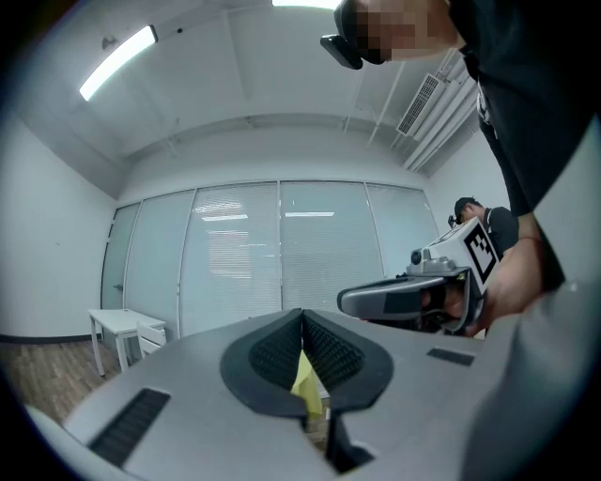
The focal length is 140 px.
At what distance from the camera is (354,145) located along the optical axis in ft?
6.402

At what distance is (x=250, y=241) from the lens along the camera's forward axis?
1467mm

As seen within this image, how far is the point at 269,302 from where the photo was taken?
4.281 feet

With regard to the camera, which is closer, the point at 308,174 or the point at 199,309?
the point at 199,309

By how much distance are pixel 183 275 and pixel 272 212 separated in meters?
1.267

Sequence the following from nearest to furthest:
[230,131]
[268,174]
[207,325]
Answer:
[207,325]
[268,174]
[230,131]

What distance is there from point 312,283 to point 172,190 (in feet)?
7.605

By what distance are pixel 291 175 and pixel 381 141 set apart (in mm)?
1907

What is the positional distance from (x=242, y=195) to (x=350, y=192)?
134.9 cm

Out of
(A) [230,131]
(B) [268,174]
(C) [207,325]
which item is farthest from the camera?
(A) [230,131]

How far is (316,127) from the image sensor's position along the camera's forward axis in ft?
6.599

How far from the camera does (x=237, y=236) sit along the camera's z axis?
4.850 ft

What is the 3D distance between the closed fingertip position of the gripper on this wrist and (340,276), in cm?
139.1

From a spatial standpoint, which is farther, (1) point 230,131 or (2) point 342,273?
(1) point 230,131

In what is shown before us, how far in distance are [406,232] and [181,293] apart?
9.183ft

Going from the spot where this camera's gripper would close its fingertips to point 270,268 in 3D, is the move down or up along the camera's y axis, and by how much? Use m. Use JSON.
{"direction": "down", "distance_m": 0.226}

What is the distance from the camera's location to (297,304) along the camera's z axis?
131.3 centimetres

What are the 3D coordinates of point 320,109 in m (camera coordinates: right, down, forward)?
(0.285, -1.857, 1.567)

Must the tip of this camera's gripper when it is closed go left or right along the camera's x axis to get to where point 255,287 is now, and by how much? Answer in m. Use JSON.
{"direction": "left", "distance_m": 0.453}

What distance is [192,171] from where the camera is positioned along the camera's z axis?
1697 millimetres

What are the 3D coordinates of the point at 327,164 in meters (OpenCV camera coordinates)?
(0.367, -1.044, 1.795)

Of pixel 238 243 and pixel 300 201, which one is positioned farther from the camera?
pixel 300 201

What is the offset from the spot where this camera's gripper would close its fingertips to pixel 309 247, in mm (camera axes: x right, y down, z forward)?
(85, 19, 1367)

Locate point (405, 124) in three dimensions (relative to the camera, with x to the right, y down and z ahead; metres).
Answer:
(1.388, -1.545, 1.301)

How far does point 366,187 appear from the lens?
1729mm

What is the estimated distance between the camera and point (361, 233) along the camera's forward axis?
5.067 feet

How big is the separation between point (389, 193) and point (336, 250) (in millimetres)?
1174
